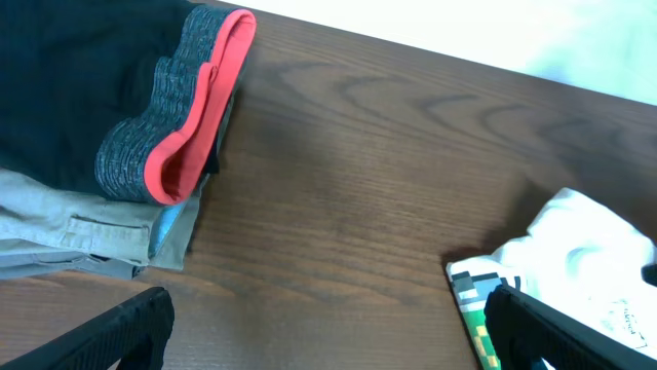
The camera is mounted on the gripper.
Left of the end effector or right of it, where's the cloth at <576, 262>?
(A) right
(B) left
(A)
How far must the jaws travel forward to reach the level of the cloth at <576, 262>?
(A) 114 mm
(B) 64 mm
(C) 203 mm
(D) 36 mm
(C)
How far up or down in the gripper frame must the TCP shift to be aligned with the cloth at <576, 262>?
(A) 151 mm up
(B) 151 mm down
(B)
